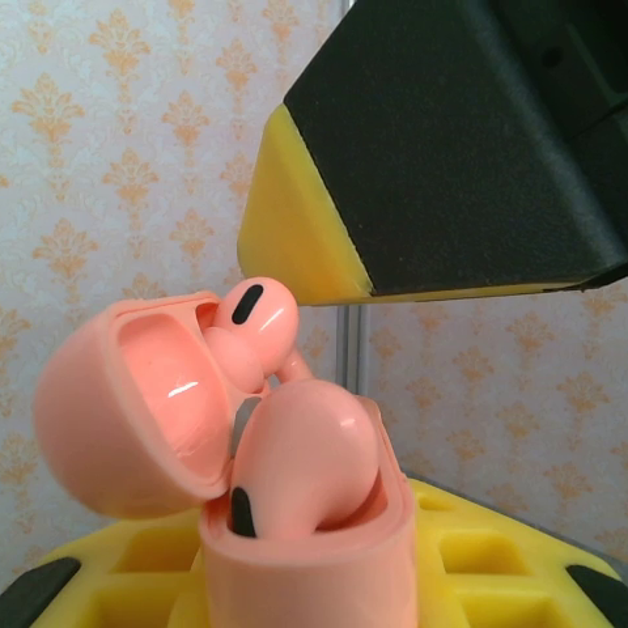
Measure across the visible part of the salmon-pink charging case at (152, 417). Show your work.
Real size: about 1.9 cm
Opposite edges: (96, 317), (200, 503)
Size in pixels = sqrt((200 - 96)^2 + (503 - 317)^2) = 213 px
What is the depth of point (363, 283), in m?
0.080
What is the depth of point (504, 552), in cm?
6.6
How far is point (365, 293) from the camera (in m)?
0.080
